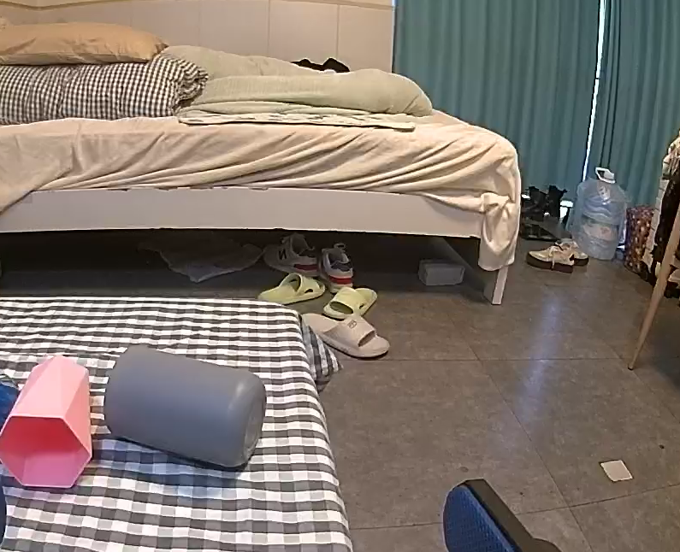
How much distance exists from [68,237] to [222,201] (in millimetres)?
786

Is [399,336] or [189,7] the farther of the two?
[189,7]

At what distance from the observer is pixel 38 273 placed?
1.697 m

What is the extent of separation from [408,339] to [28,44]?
1673 millimetres

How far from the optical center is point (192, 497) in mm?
322

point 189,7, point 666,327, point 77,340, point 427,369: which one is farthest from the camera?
point 189,7

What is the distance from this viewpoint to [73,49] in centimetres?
158.0

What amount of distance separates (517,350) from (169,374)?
4.854 feet

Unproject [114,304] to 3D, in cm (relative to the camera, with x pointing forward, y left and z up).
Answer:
(56.3, 25.6, -3.1)

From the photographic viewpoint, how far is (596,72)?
129.94 inches

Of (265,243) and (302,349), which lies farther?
(265,243)

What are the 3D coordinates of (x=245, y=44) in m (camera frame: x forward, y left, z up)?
(2.832, 0.488, 1.353)

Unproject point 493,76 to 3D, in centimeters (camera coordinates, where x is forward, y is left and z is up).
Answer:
(319.1, -104.3, 129.6)

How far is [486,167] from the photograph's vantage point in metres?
1.718

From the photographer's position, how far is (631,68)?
9.878ft

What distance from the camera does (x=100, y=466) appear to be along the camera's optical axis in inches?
13.03

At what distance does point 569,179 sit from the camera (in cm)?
354.7

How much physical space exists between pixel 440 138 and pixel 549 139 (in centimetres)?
212.5

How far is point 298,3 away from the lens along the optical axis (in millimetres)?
2805

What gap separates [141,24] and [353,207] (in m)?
1.941

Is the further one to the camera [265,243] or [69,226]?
[265,243]

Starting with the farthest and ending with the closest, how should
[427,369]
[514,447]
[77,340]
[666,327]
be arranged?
[666,327], [427,369], [514,447], [77,340]

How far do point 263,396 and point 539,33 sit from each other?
3.559m
